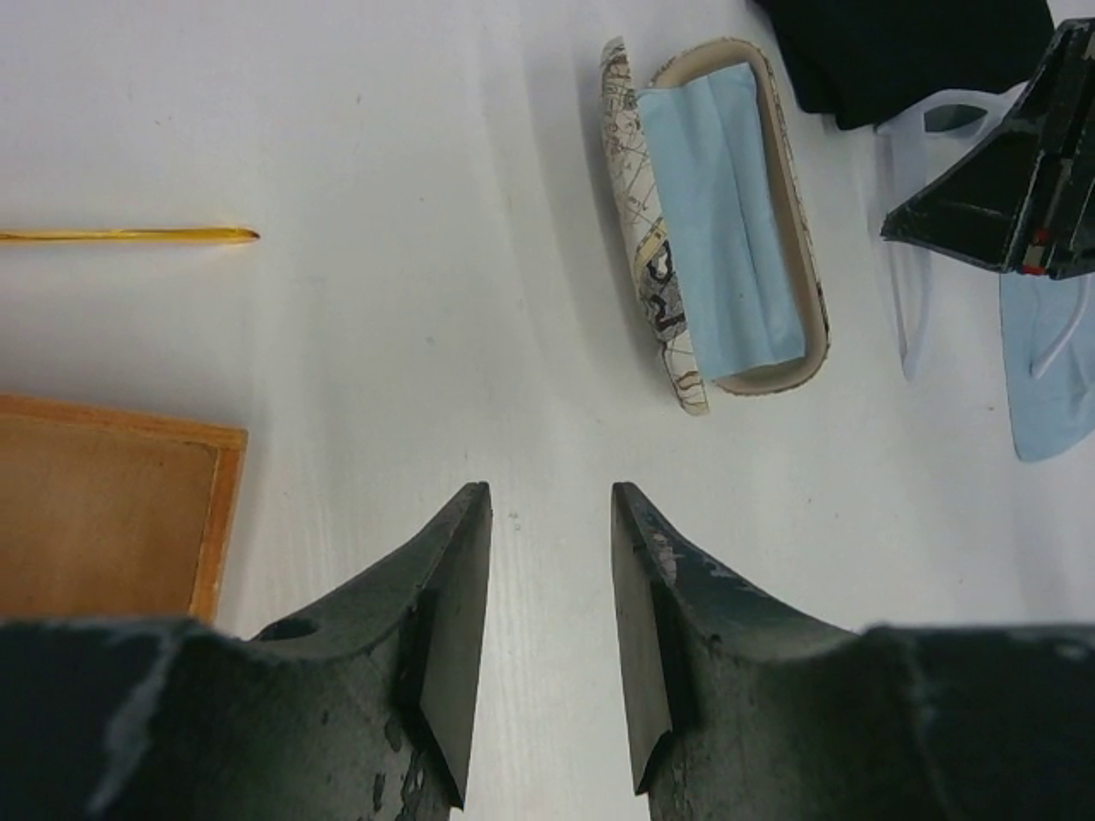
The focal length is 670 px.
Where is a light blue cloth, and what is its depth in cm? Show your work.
Location: (702, 127)
Endpoints: (693, 80), (758, 365)
Size in pixels = sqrt((758 - 693)^2 + (365 - 80)^2) = 292 px
Actual size ≈ 13.4 cm
Depth = focal length * actual size / size in pixels = 670 * 13.4 / 292 = 30.7 cm
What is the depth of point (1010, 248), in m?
0.297
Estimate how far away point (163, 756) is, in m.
0.031
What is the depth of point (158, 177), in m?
0.236
